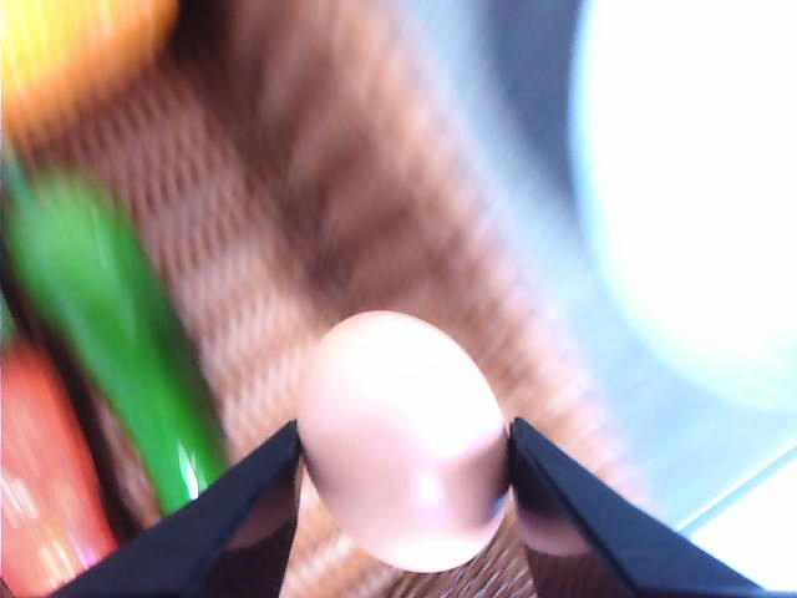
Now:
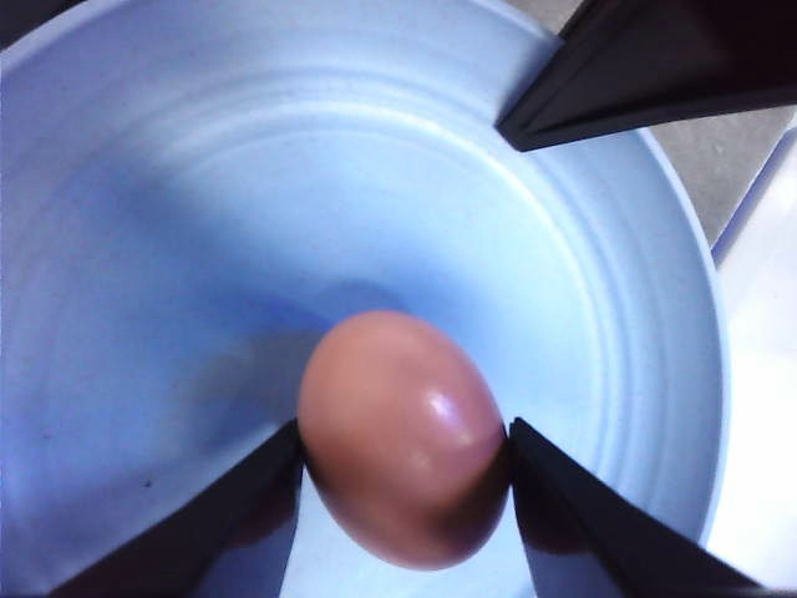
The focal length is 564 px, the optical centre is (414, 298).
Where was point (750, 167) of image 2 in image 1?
out of view
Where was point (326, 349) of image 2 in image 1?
moved
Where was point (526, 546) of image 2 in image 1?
on the gripper
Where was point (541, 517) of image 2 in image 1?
on the gripper
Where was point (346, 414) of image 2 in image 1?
moved
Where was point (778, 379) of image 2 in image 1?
out of view
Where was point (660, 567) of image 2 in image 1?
on the gripper
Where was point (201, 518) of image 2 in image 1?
on the gripper
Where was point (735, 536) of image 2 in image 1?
out of view
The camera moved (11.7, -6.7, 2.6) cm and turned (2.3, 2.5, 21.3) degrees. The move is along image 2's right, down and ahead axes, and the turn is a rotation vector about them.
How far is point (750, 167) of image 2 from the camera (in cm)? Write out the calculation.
Same point in image 1: out of view, so can't triangulate
Depth by eye ≈ 28.4 cm
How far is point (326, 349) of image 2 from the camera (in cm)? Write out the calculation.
Same point in image 1: it moved, so can't triangulate
Depth by eye ≈ 12.0 cm
